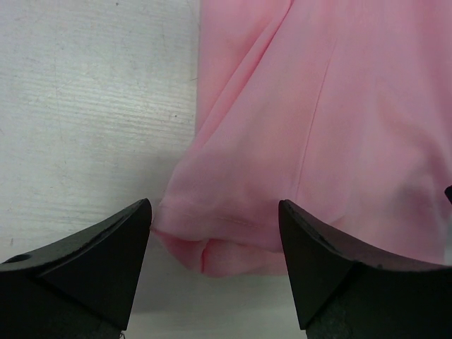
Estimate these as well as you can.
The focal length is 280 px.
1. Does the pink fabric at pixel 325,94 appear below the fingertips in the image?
No.
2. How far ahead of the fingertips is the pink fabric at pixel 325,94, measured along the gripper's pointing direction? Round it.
0.08 meters ahead.
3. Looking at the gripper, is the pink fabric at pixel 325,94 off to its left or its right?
I'd say right.
